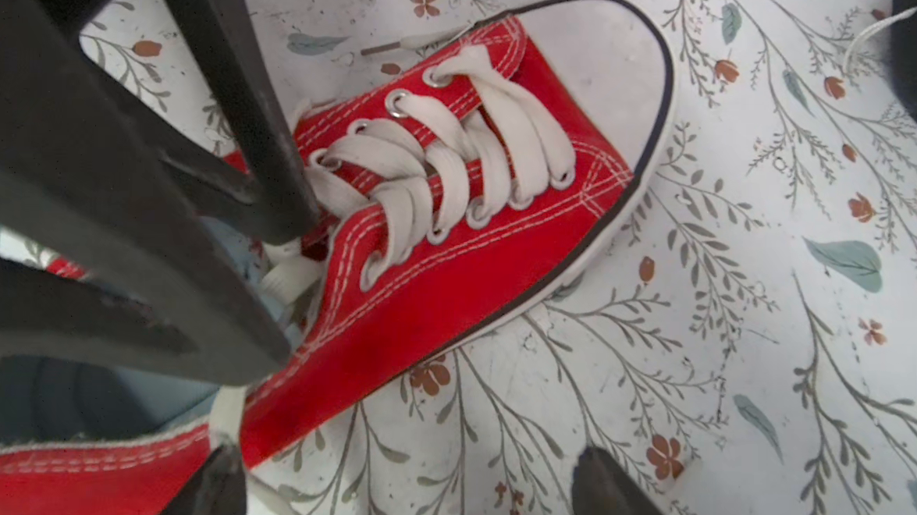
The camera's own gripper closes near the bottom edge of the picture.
Should the jaws be shifted right to match up with the shoe at (476,173)? Write 1 for yes and 0 for no. -> 1
How far forward, along the gripper's axis, is the shoe at (476,173) from the tips of the jaws? Give it in cm. A rough figure will do. -> 8
Along the gripper frame's vertical axis, how far is the shoe at (476,173) from where the gripper points? Give it in cm. A rough figure will do. Count down as positive. -> -2
